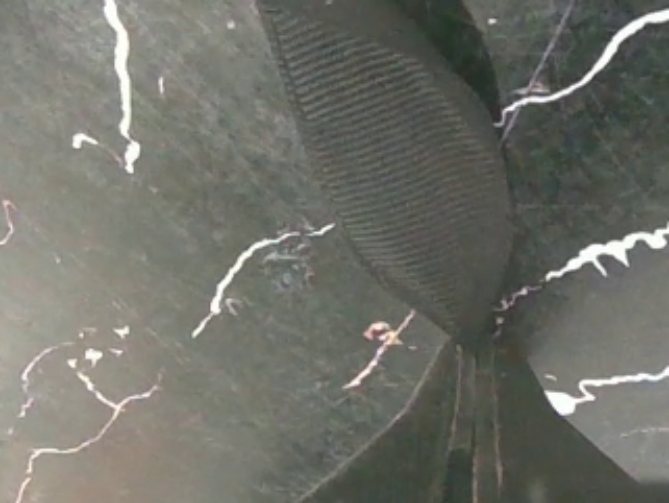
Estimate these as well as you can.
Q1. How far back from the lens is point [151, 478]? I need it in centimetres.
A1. I'd say 22.3 cm.

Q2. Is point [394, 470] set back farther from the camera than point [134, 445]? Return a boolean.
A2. false

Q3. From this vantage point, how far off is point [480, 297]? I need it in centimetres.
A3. Its depth is about 13.8 cm.

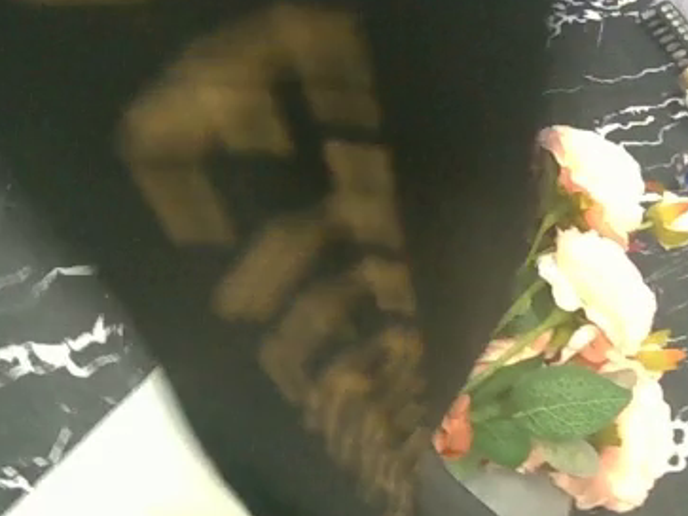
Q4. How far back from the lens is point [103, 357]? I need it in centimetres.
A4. I'd say 42.7 cm.

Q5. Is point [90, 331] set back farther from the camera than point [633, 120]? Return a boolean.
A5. false

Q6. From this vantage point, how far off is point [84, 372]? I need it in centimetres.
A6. Its depth is about 42.2 cm.

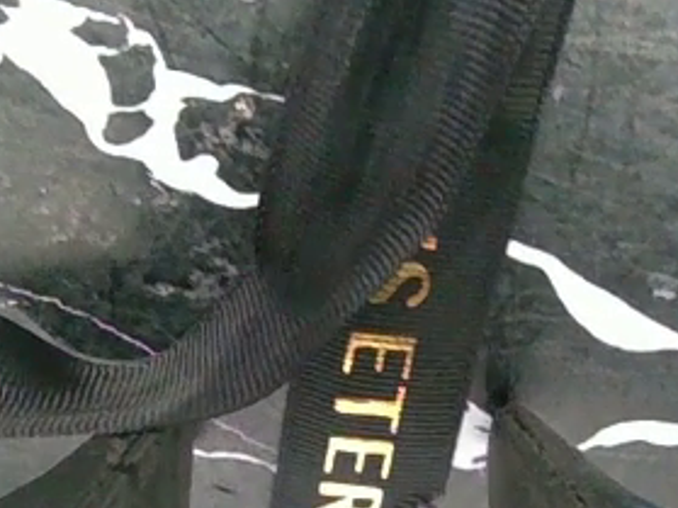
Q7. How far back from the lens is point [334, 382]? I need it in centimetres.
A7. I'd say 14.4 cm.

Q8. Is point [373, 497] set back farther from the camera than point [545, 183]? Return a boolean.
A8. true

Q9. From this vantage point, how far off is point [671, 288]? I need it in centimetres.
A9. Its depth is about 14.0 cm.

